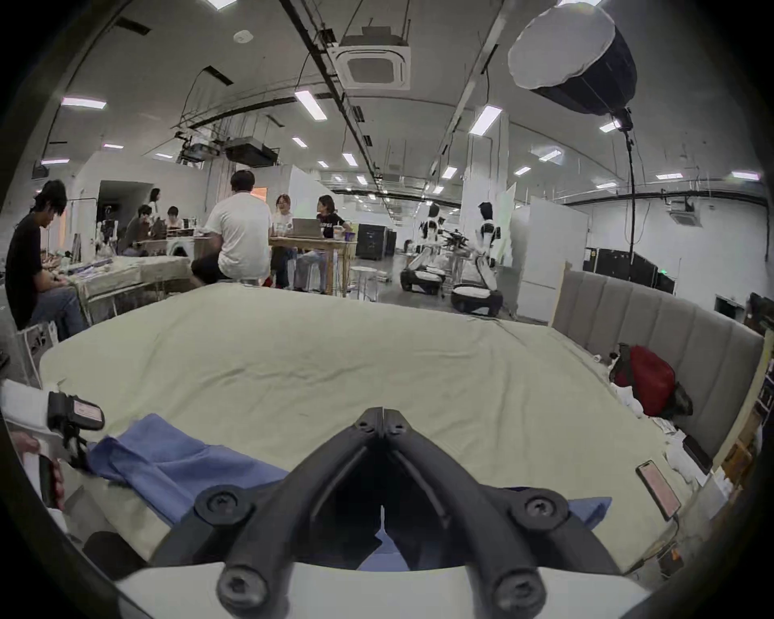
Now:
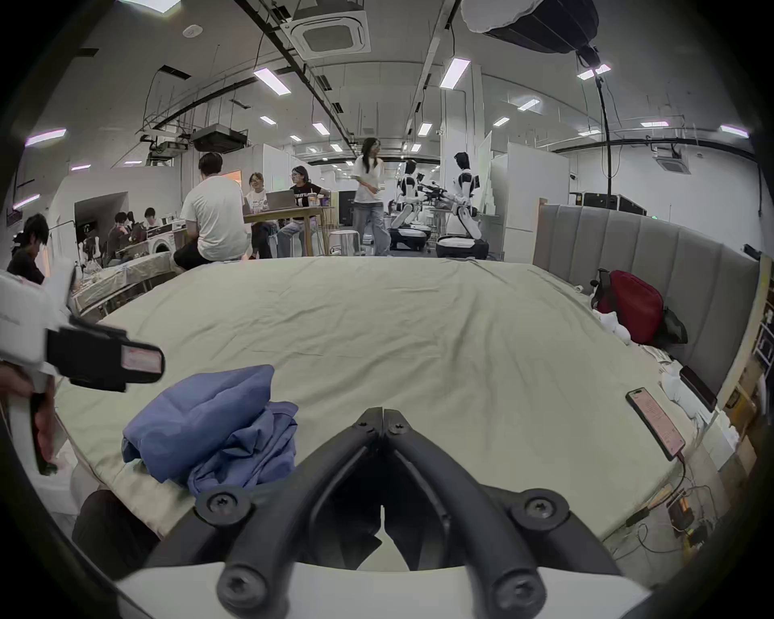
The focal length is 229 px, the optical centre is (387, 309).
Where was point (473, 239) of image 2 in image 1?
[489, 290]
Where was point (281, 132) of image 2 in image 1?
[310, 156]
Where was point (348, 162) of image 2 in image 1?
[371, 196]
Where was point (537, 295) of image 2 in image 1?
[561, 366]
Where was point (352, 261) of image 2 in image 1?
[379, 310]
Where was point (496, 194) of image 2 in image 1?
[515, 246]
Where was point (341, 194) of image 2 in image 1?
[361, 226]
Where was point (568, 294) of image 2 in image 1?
[588, 365]
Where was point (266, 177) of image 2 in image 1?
[292, 200]
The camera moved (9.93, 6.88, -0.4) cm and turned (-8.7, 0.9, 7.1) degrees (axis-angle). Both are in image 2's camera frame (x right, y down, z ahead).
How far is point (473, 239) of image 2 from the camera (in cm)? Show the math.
Match in image 1: (489, 290)
Lens distortion: small
Without the rotation = (489, 290) rotated by (8.7, -0.9, -7.1) degrees = (482, 242)
Parallax in x = 482 - 473 = 9 px, too small to triangulate
Estimated depth ≈ 282.5 cm
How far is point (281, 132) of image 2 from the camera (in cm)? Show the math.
Match in image 1: (310, 156)
Lens distortion: too large to triangulate
Estimated depth ≈ 580.5 cm
